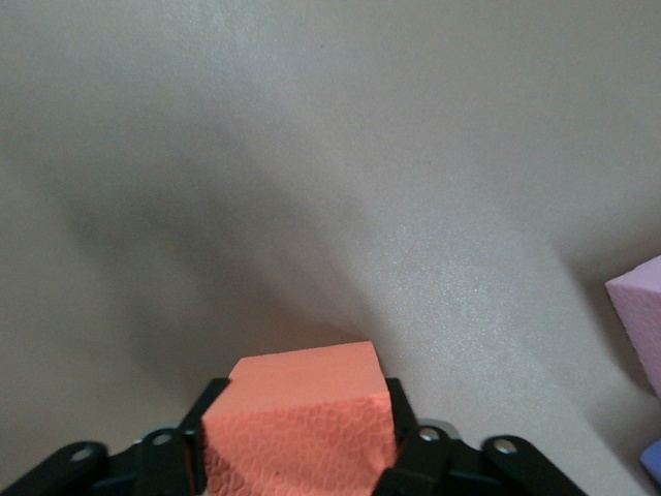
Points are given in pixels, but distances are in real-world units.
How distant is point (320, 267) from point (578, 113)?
0.13 m

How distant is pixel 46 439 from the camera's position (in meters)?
0.18

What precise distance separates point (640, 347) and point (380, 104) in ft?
0.50

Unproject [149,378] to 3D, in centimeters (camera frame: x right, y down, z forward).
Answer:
(-8.1, 5.7, 17.5)

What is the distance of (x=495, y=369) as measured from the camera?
0.18m

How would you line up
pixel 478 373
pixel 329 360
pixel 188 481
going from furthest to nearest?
1. pixel 478 373
2. pixel 329 360
3. pixel 188 481

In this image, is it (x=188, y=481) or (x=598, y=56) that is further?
(x=598, y=56)

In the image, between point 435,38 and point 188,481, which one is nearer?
point 188,481

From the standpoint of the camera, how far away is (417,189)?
17.3cm

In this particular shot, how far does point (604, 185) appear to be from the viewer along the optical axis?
0.569 feet

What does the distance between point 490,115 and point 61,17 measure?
18.9 cm

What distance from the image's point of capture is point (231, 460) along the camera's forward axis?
4.51 inches

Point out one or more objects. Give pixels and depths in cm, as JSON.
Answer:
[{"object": "orange block", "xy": [300, 413], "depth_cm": 11.6}]

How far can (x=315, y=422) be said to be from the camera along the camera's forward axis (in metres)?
0.12

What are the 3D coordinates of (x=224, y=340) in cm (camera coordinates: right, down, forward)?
(-4.7, 4.0, 17.4)

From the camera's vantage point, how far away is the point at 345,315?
0.17 metres

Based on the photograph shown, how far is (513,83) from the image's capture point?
0.17 m

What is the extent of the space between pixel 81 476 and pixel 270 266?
97mm
